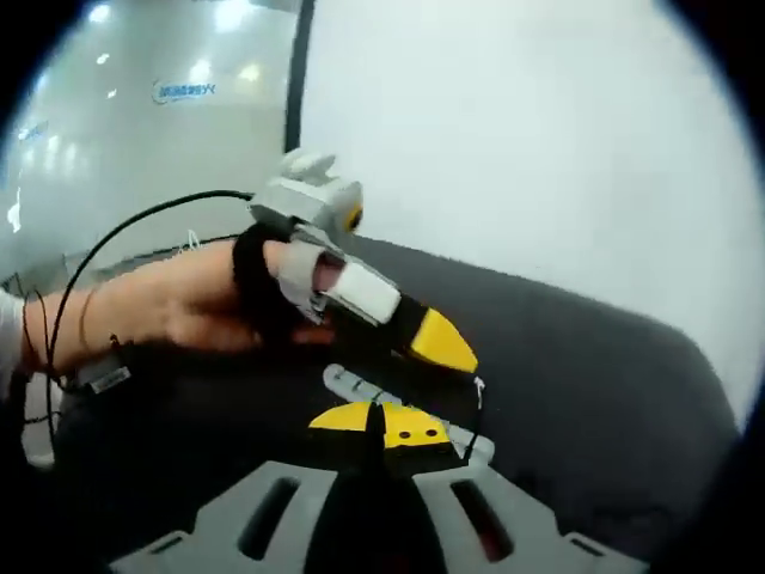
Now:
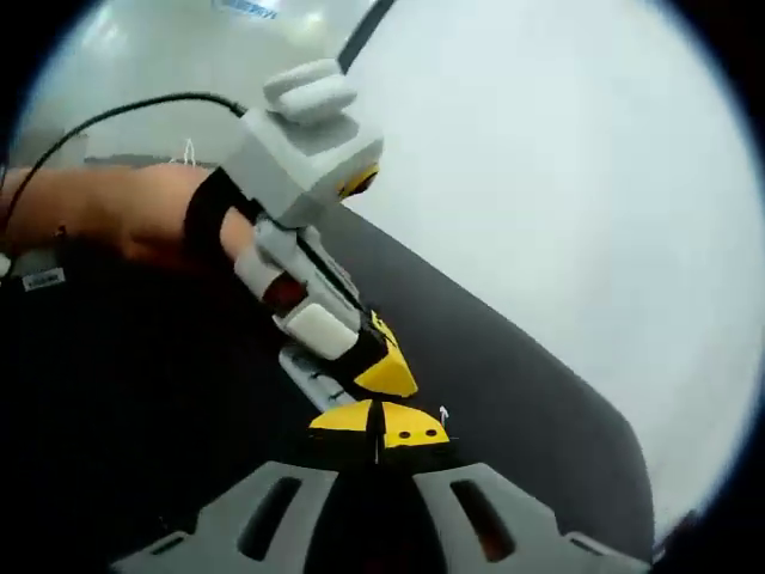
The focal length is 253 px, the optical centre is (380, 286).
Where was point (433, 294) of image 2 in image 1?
[452, 283]
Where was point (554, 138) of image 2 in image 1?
[504, 93]
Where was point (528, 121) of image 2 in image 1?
[476, 88]
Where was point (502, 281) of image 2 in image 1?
[514, 246]
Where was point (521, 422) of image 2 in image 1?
[563, 370]
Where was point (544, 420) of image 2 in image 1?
[588, 361]
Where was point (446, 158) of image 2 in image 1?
[420, 155]
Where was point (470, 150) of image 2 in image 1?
[437, 138]
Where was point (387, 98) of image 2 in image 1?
[346, 122]
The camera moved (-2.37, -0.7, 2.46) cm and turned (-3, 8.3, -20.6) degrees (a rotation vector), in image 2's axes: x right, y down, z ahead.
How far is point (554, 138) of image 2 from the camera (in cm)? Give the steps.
In image 1: (504, 93)
Lens distortion: too large to triangulate
Depth by eye: about 35.1 cm
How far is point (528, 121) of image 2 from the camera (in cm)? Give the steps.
In image 1: (476, 88)
Lens distortion: too large to triangulate
Depth by eye: about 37.6 cm
